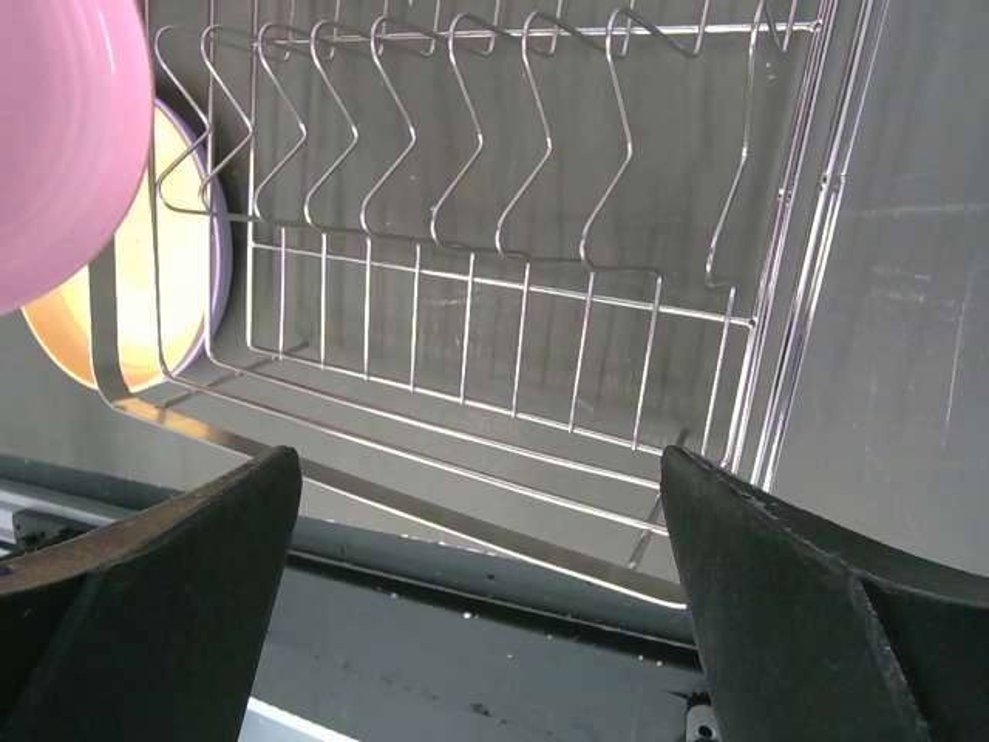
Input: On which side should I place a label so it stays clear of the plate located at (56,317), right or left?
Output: right
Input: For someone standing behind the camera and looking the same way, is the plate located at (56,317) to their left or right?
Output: left
